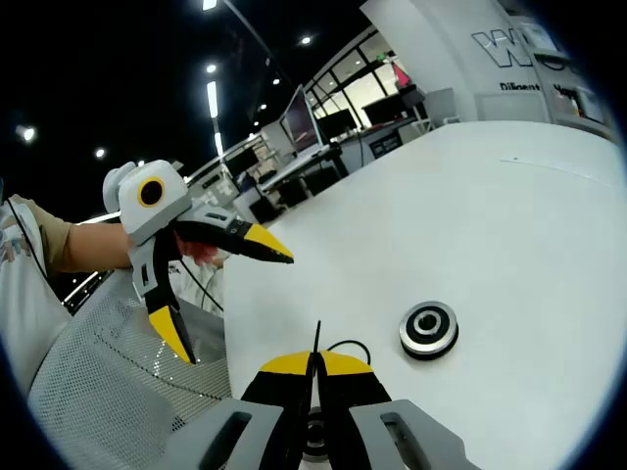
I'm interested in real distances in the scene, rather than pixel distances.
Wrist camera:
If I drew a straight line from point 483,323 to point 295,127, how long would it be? 87.3 centimetres.
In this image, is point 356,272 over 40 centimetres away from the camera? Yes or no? No.
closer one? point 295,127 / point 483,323 Point 483,323.
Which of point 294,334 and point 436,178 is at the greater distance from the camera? Point 436,178.
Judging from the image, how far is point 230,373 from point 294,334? 8.9 centimetres.
